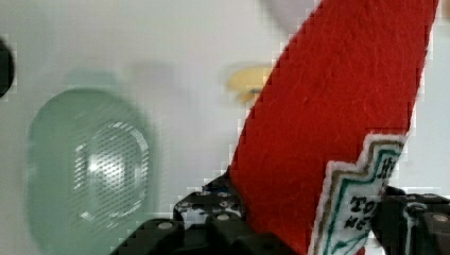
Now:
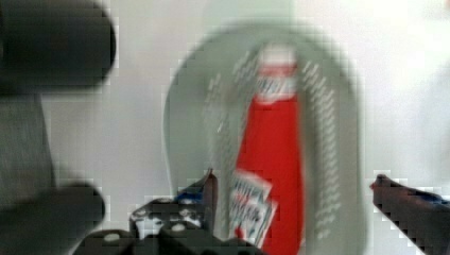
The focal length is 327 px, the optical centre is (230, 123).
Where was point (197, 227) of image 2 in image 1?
on the gripper
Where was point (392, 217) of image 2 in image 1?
on the gripper
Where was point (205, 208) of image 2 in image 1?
on the gripper
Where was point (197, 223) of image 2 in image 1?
on the gripper
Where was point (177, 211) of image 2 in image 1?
on the gripper
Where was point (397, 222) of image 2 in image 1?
on the gripper
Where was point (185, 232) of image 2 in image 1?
on the gripper
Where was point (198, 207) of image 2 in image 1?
on the gripper
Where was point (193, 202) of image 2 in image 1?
on the gripper
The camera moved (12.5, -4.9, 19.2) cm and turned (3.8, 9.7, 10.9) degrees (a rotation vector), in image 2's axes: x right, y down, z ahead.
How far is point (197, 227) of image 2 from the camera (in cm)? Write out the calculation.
In image 1: it moves with the camera, so can't triangulate
Estimated depth ~ 10.2 cm
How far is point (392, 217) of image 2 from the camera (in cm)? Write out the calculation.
In image 1: it moves with the camera, so can't triangulate
Estimated depth ~ 15.4 cm
